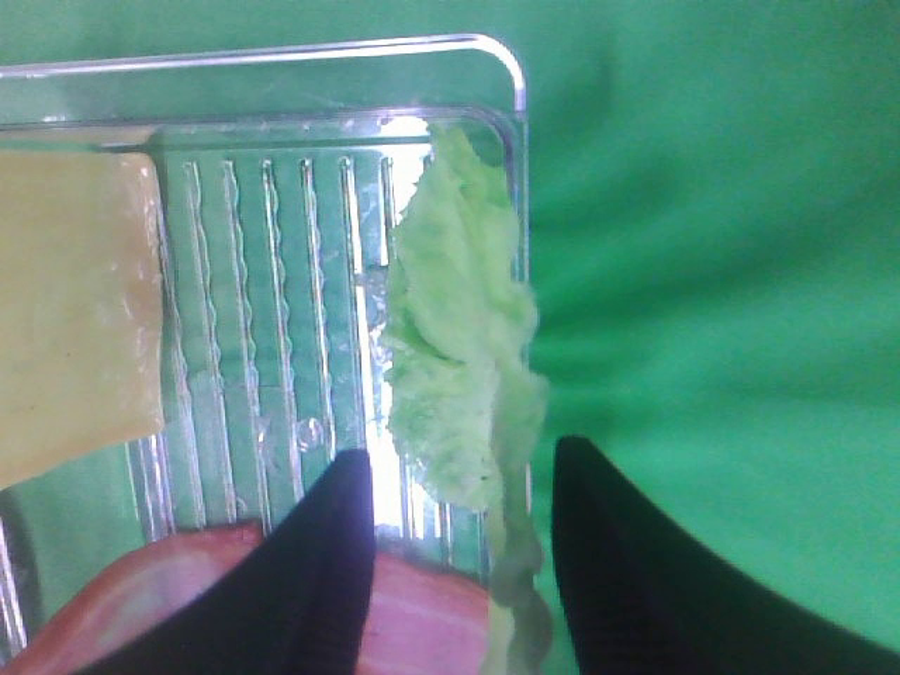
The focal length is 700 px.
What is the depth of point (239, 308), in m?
0.20
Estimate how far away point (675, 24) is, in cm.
15.8
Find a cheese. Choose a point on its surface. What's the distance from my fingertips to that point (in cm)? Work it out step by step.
Where the fingertips would meet: pixel (450, 493), depth ~ 12.0 cm
Cheese: pixel (79, 266), depth ~ 17.8 cm
Forward = object depth - fingertip depth = 17.8 - 12.0 = 5.8 cm
Right of the fingertips ~ -9.3 cm
Down from the fingertips ~ -4.2 cm
Distance = sqrt(forward**2 + right**2 + down**2) = sqrt(5.8**2 + (-9.3)**2 + (-4.2)**2) = 11.7 cm
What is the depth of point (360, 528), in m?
0.10
